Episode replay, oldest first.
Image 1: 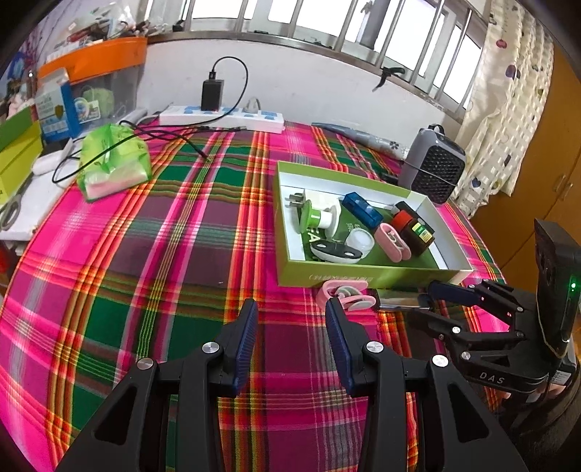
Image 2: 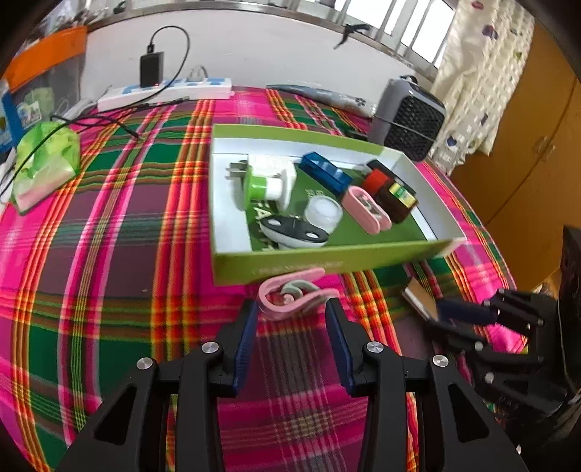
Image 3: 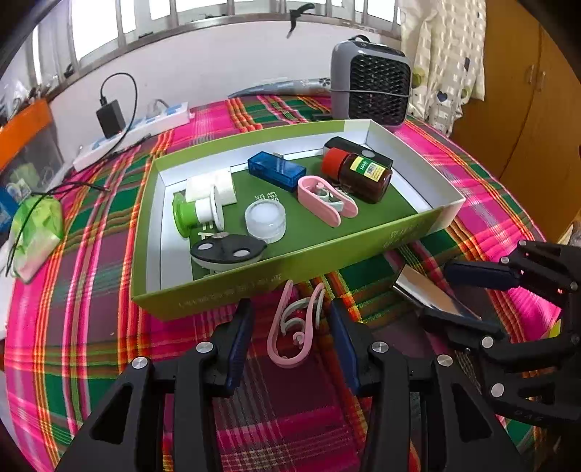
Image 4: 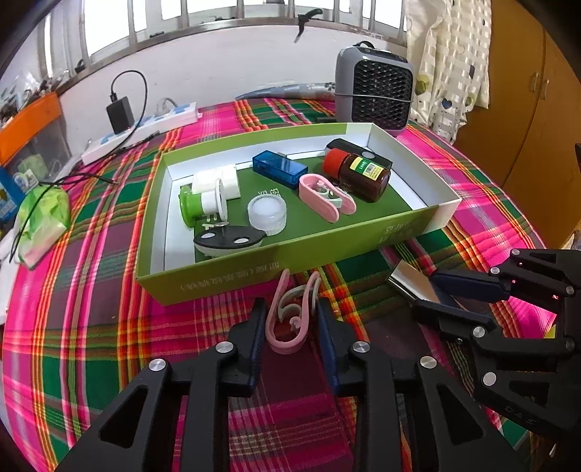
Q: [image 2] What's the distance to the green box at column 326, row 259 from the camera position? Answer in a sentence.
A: The camera is 5.2 in from the green box at column 326, row 259.
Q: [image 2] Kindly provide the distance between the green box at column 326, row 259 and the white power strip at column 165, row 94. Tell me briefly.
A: Estimated: 14.6 in.
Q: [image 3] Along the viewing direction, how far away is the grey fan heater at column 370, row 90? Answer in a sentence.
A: The camera is 8.4 in from the grey fan heater at column 370, row 90.
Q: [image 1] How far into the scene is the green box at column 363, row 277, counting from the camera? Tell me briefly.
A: Around 7.1 in.
